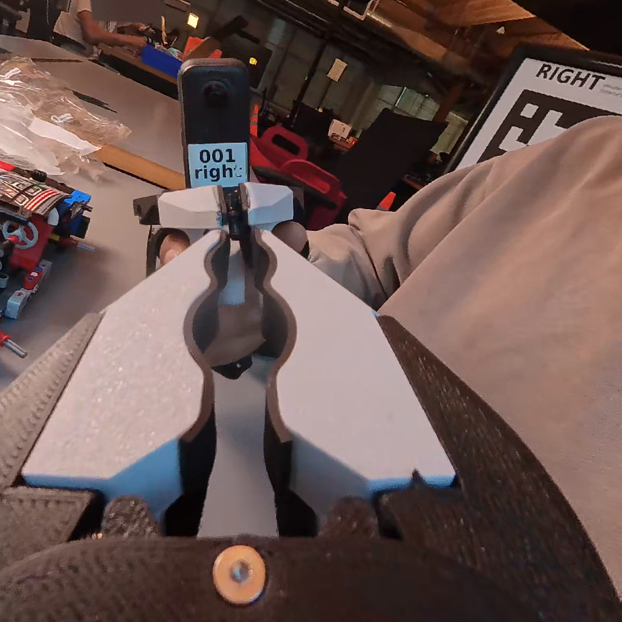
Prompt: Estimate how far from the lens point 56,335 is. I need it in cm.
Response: 28.7cm.

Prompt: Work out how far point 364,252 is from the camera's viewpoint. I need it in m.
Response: 0.464m.

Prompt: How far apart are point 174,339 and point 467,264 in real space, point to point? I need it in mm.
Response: 316mm.

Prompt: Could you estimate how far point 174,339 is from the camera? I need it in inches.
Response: 3.4in.

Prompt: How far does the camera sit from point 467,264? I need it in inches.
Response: 14.3in.

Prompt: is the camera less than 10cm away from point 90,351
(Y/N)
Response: Y.

